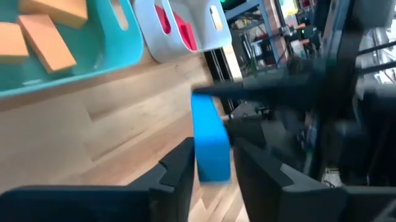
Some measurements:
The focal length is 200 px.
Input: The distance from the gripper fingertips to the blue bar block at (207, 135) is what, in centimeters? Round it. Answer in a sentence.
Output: Distance from the claw tips to the blue bar block at (207, 135) is estimated at 2 centimeters.
